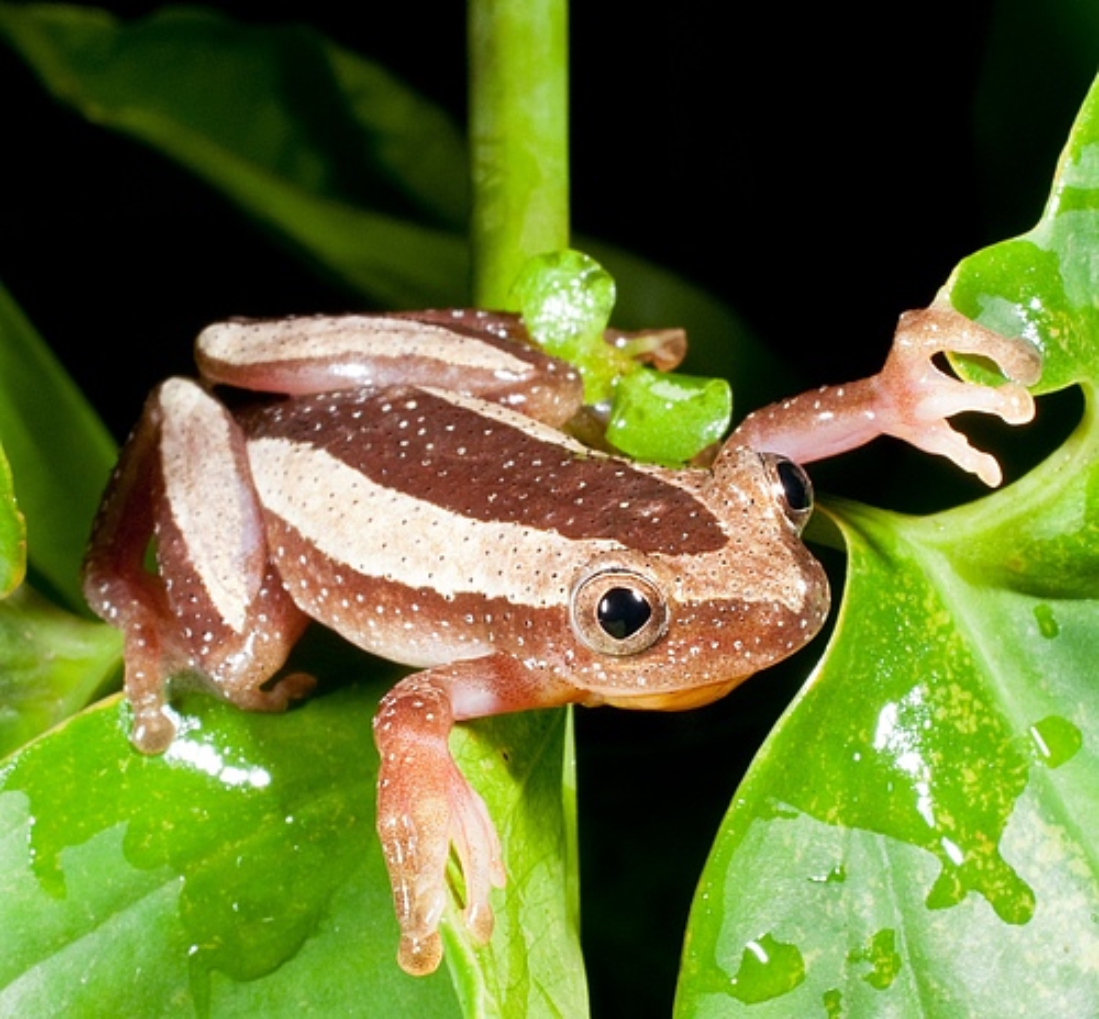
true distance pixel 605,82 to the frog located at 473,545 (cm):
5.1
est. distance pixel 234,789 to pixel 686,484 (cm):
2.3
farther from viewpoint pixel 537,545 vs pixel 605,82:
pixel 605,82
